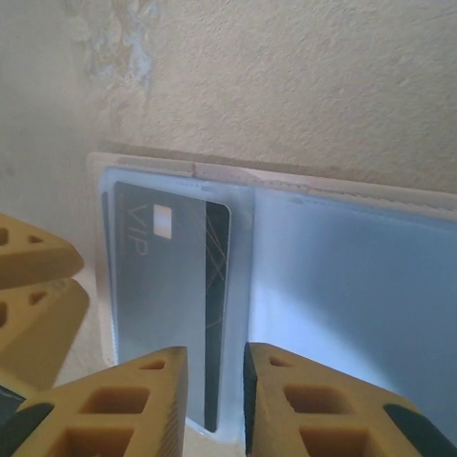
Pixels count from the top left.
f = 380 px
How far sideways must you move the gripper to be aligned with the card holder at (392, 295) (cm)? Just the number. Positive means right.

4.4

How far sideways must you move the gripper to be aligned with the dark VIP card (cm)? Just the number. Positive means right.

-1.6

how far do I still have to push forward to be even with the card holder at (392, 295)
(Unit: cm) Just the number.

0.8

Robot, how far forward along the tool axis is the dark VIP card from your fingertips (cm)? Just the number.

4.2

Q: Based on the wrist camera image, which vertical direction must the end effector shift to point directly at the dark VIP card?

up

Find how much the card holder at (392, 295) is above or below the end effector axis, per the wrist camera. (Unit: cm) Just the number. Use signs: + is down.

-1.5

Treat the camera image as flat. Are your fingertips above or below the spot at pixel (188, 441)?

above

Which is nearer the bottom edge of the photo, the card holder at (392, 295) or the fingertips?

the fingertips

